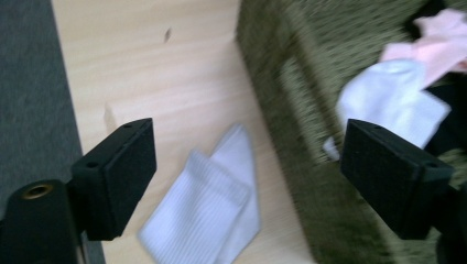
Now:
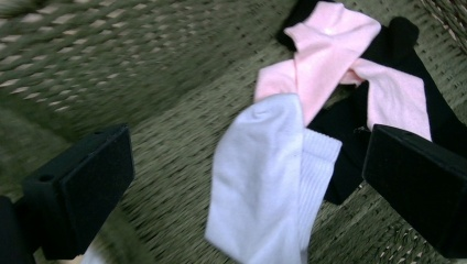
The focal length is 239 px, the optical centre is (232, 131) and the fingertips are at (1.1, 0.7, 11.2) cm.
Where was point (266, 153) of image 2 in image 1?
[390, 96]
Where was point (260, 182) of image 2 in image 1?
[381, 115]
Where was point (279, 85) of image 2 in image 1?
[401, 57]
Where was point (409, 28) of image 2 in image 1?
out of view
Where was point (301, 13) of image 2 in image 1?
[428, 13]
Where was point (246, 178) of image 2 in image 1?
[367, 112]
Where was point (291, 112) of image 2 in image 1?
[416, 74]
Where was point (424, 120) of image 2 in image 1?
out of view
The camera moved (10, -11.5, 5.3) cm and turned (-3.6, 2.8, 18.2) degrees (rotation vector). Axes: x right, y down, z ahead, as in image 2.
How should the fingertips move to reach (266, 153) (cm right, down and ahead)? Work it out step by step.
Match in image 1: (390, 96)
Lens distortion: small
With the camera's turn undone = (390, 96) rotated by (3.6, -2.8, -18.2) degrees = (356, 36)
Disparity in y = 36 - 153 = -117 px
Pixels from centre = 36 - 131 = -95 px
Depth = (focal length * move down - pixels from centre * move ahead) / disparity = (239 * (-11.5) - (-95) * 5.3) / (-117) = (-2748.5 - (-503.5)) / (-117) = -2245 / (-117) = 19.2 cm
Right of the camera = (x - centre x) * depth / focal length = (266 - 232) * 19.2 / 239 = 2.7 cm
Down from the camera = (y - centre y) * depth / focal length = (153 - 131) * 19.2 / 239 = 1.8 cm
Offset = (right, down, depth) - fingertips = (2.7, 1.8, 19.2) - (1.1, 0.7, 11.2) = (1.6, 1.1, 8.0) cm
If I closed now, would that point be between the fingertips? no
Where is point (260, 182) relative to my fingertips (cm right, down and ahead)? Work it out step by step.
Match in image 1: (381, 115)
Lens distortion: small
With the camera's turn undone = (381, 115) rotated by (3.6, -2.8, -18.2) degrees = (353, 57)
Disparity in y = 57 - 182 = -125 px
Pixels from centre = 57 - 131 = -74 px
Depth = (focal length * move down - pixels from centre * move ahead) / disparity = (239 * (-11.5) - (-74) * 5.3) / (-125) = (-2748.5 - (-392.2)) / (-125) = -2356.3 / (-125) = 18.9 cm
Right of the camera = (x - centre x) * depth / focal length = (260 - 232) * 18.9 / 239 = 2.2 cm
Down from the camera = (y - centre y) * depth / focal length = (182 - 131) * 18.9 / 239 = 4.0 cm
Offset = (right, down, depth) - fingertips = (2.2, 4.0, 18.9) - (1.1, 0.7, 11.2) = (1.1, 3.3, 7.7) cm
If I closed now, would that point be between the fingertips? no
